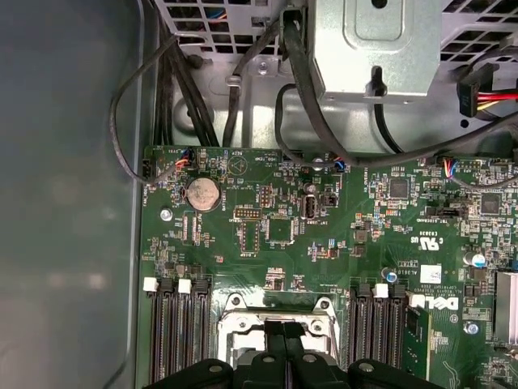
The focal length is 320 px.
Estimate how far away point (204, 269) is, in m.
0.203
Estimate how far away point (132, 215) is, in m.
0.197
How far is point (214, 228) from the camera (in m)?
0.203
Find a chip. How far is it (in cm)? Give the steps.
Position in the image: (490, 200)
Edges: (490, 193), (490, 214)
Size in the image = 214 - 193 = 21 px
True size ≈ 1.3 cm
Distance from the camera = focal length · true size / size in the image = 320 · 1.3 / 21 = 19.8 cm
